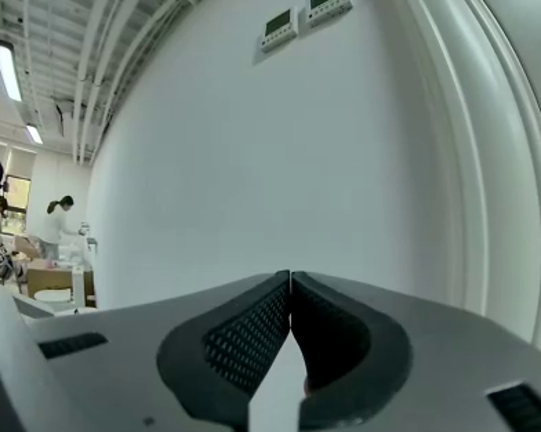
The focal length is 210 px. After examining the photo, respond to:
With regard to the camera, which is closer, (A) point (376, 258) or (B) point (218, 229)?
(A) point (376, 258)

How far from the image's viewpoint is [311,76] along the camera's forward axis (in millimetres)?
273

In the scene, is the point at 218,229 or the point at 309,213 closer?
the point at 309,213

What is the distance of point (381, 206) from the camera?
21.2 cm

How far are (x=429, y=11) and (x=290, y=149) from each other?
272mm

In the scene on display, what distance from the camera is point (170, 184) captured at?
22.55 inches

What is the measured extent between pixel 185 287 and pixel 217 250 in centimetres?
16.4

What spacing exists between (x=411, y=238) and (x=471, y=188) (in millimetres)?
76

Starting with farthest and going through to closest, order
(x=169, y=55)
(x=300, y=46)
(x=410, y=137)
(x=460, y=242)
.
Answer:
(x=169, y=55) → (x=300, y=46) → (x=410, y=137) → (x=460, y=242)

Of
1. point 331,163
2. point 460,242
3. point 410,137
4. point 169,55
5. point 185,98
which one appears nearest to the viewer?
point 460,242

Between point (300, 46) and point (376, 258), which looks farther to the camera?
point (300, 46)

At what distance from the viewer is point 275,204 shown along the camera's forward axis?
0.312 metres

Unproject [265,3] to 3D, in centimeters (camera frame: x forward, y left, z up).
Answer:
(36.2, 2.5, 53.8)

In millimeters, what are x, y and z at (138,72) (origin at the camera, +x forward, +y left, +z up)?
(1446, 1249, 1228)

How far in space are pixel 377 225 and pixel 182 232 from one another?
0.436 m

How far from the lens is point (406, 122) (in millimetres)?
189

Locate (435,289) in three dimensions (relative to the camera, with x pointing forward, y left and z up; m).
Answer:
(0.173, -0.159, -0.081)

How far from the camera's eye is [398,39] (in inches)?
7.10

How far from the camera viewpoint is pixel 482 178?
0.433 feet

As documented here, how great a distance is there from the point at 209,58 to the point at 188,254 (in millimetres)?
564

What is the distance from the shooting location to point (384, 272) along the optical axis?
209mm

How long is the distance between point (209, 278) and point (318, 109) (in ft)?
1.201

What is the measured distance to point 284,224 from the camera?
11.76 inches
